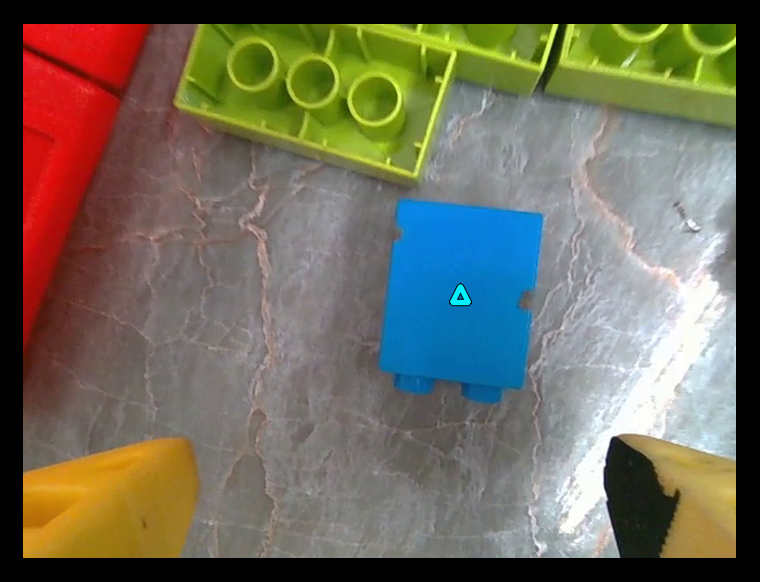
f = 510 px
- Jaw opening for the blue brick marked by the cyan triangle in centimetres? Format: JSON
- {"result_cm": 3.1}
